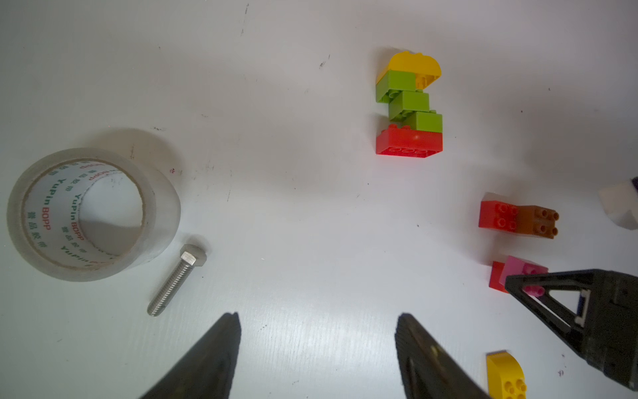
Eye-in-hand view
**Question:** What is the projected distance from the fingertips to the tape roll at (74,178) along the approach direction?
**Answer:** Looks like 0.112 m.

